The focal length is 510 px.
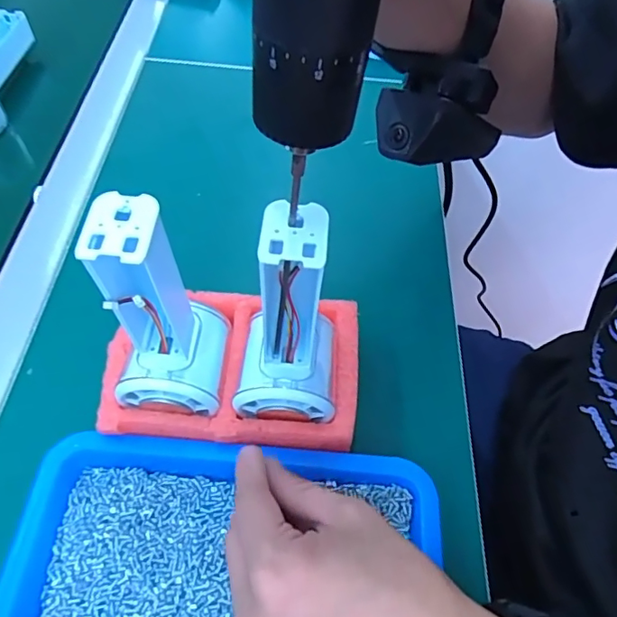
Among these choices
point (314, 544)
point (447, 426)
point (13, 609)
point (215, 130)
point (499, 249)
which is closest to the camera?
point (314, 544)

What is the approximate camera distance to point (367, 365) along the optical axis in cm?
34.1

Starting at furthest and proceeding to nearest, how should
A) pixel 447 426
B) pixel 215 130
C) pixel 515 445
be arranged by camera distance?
pixel 215 130 → pixel 515 445 → pixel 447 426

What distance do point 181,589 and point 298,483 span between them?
9.9 centimetres

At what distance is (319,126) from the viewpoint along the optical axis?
151 millimetres

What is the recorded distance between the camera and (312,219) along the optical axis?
0.201 metres

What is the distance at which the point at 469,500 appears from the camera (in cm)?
30.5

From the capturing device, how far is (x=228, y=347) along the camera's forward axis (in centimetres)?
30.1

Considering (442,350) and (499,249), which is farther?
(499,249)

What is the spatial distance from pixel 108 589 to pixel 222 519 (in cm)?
6.5

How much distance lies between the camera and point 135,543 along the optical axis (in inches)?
10.81

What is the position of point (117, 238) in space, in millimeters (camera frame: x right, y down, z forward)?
(-71, -26, 190)

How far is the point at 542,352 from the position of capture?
44.6 cm

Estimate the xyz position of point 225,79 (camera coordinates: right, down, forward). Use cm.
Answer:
(-8.7, -23.9, 53.1)

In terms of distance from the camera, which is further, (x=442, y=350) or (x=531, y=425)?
(x=531, y=425)

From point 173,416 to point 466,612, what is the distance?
170 millimetres

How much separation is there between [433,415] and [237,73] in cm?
40.9

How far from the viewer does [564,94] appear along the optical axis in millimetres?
289

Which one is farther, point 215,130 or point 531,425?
point 215,130

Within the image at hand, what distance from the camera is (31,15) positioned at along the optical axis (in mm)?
1831

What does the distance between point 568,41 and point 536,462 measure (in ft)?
0.889

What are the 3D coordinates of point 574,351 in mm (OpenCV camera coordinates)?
(223, 36, 425)

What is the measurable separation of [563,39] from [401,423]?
24.4 centimetres
